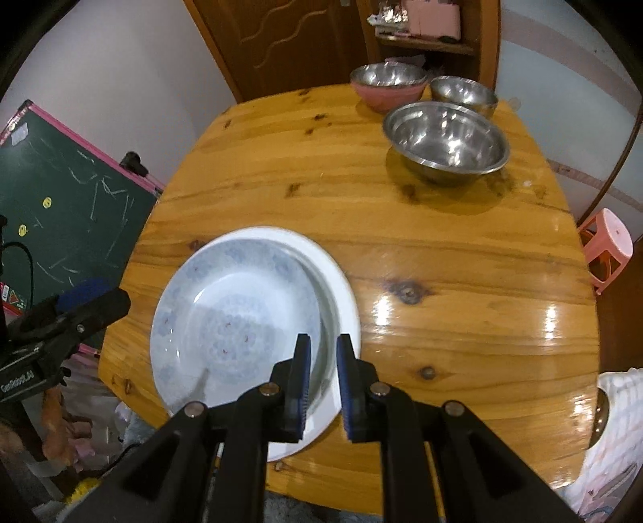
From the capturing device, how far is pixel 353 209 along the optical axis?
0.800 ft

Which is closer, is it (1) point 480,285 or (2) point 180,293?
(1) point 480,285

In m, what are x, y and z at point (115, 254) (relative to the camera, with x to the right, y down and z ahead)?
(-0.540, -0.058, 0.470)

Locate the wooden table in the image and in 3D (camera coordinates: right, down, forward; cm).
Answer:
[442,249], at (11.0, -2.5, 20.4)

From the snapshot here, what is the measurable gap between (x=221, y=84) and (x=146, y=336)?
1489mm

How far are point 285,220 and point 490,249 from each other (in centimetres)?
21.2

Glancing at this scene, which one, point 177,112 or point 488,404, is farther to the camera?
point 177,112

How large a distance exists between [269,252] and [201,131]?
1.26 m

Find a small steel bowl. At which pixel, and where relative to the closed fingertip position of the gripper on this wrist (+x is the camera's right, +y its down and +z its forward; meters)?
[462, 94], offset (0.211, -0.312, 0.119)

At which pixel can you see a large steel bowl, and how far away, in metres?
(446, 141), 0.245 metres

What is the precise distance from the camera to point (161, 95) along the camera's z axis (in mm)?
703

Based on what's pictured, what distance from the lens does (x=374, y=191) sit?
0.815 feet

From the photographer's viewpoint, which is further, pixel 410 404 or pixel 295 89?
pixel 295 89

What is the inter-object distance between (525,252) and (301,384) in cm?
23.9

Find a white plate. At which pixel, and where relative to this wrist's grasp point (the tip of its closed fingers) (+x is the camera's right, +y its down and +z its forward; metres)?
(342, 281), offset (0.015, -0.033, 0.065)

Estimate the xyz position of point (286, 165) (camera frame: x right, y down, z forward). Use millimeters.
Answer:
(-48, -148, 301)

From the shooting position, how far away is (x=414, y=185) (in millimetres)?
241

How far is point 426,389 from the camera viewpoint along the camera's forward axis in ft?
0.53

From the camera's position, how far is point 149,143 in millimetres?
747

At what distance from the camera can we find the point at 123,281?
0.30 m

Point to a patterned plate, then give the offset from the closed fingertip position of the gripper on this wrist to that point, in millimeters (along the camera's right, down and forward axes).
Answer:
(236, 318), offset (-79, 1, 83)

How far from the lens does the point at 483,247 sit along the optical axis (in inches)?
7.68

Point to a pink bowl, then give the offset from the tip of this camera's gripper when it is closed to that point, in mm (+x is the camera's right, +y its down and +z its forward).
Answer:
[387,91], offset (87, -287, 125)
